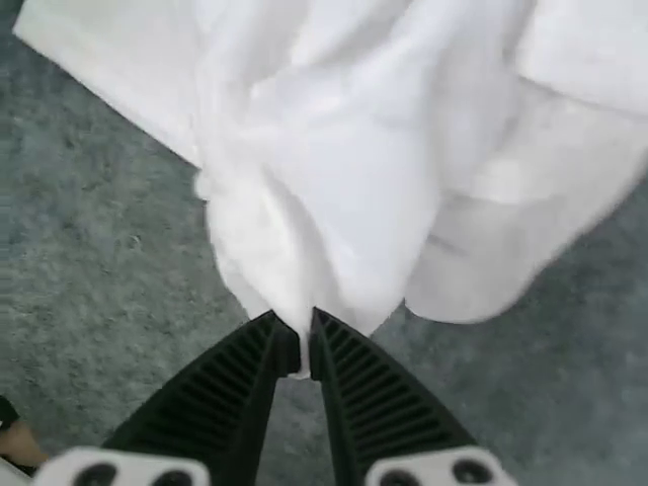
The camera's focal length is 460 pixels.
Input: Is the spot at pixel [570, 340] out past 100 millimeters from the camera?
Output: Yes
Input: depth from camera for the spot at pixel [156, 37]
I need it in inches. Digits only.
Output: 6.8
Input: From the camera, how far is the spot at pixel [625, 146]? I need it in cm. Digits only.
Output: 18.6
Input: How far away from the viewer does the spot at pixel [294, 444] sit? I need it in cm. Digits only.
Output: 25.8
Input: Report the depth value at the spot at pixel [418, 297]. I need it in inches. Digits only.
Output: 8.6
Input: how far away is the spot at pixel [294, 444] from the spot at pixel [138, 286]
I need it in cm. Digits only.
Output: 12.4
